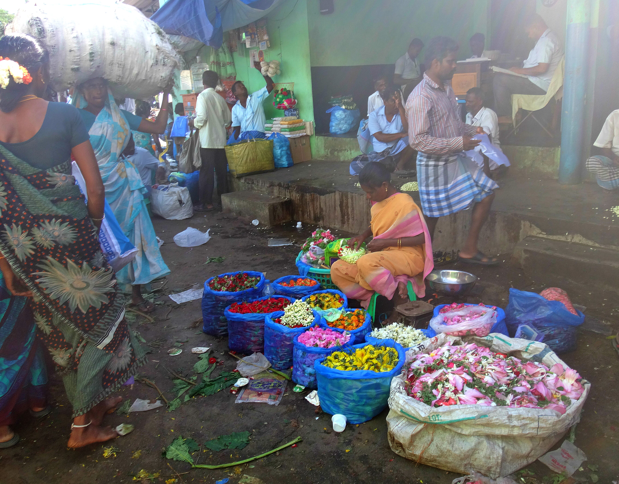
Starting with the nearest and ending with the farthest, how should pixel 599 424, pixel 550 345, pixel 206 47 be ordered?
pixel 599 424, pixel 550 345, pixel 206 47

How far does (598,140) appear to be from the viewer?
4.73 metres

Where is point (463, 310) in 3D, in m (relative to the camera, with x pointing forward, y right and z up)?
(3.20, 1.02, -0.45)

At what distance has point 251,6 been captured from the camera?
8.24 metres

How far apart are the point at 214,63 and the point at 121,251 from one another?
8686 mm

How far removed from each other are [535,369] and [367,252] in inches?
64.5

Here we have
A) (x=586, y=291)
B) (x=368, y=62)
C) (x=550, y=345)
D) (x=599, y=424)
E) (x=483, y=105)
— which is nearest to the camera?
(x=599, y=424)

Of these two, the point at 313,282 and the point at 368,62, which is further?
the point at 368,62

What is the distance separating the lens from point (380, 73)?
9.70m

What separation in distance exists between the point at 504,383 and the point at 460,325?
24.3 inches

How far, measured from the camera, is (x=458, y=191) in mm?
4238

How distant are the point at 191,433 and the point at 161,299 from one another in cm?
222

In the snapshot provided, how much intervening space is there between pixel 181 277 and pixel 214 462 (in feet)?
10.3

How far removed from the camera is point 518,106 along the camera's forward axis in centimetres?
655

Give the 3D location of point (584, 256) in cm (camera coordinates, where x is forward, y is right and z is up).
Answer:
(395, 225, -12)

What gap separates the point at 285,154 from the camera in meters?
8.66

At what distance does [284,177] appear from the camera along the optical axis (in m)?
7.88

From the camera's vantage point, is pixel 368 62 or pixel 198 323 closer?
pixel 198 323

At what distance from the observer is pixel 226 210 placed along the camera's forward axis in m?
8.17

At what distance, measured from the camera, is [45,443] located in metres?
2.78

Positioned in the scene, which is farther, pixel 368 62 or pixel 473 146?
pixel 368 62

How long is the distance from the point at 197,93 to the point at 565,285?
1031 centimetres

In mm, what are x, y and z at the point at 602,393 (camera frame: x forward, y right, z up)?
(2740, 1665, -862)
